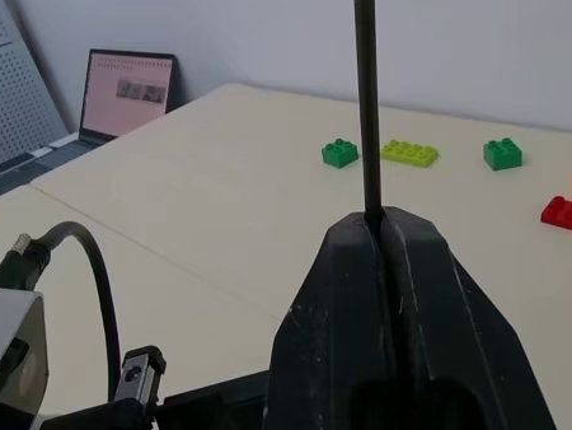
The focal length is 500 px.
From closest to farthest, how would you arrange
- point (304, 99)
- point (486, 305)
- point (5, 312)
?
point (486, 305) → point (5, 312) → point (304, 99)

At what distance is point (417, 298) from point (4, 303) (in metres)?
0.108

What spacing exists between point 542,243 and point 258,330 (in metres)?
0.254

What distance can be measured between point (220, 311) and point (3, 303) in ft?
0.988

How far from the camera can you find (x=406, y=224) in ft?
0.269

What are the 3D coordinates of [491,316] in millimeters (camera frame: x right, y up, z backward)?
(27, -14, -66)

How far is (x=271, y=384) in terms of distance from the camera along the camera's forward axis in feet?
0.205

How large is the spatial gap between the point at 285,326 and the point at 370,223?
0.027 m

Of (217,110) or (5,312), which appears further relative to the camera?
(217,110)

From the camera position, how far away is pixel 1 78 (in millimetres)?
1383

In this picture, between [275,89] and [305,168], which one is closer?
[305,168]

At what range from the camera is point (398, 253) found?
0.251 feet

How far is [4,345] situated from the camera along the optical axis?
0.396ft

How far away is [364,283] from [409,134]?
1.955 ft

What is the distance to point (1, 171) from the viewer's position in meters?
1.149

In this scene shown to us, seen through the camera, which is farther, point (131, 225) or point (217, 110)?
point (217, 110)

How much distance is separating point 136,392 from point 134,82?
1020 mm

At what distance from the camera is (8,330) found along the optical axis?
4.88 inches

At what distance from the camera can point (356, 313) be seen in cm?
6.6

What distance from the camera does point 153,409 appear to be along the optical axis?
0.169m

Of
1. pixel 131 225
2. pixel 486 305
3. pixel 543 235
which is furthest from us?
pixel 131 225

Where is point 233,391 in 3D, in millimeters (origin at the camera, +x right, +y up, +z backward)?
(-17, -59, -172)

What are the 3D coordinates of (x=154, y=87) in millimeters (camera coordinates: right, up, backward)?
(-274, 266, -1045)
